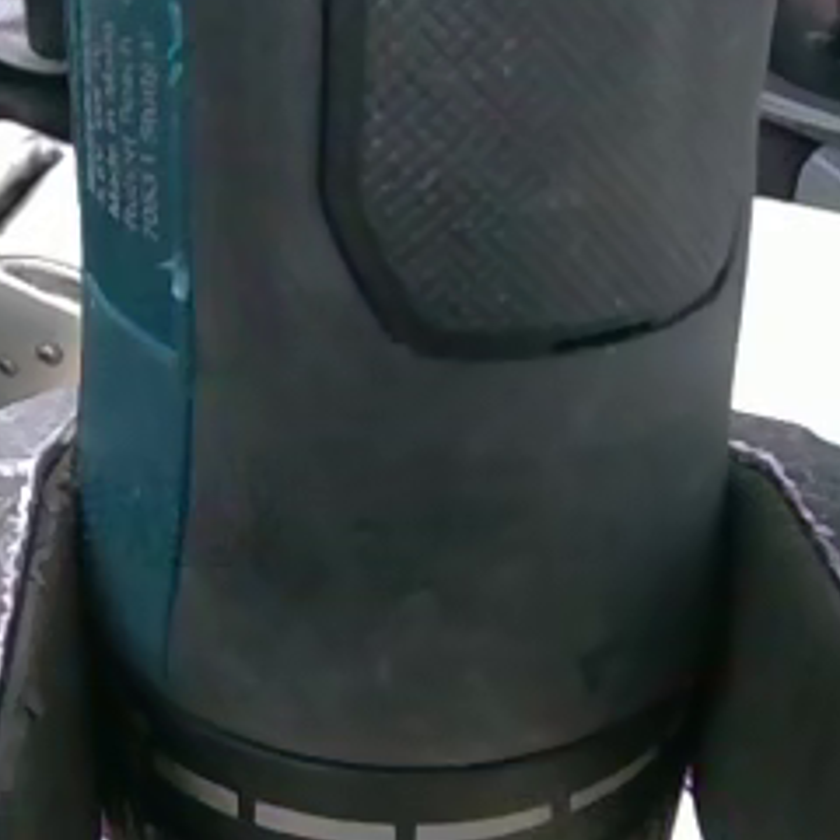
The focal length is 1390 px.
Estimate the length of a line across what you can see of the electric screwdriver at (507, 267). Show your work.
Physical span ≈ 3.4 cm
Edge pixels: (89, 267), (743, 267)
Apparent span = 743 − 89 = 654 px
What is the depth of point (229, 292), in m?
0.065
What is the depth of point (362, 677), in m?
0.072
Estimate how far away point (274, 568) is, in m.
0.070
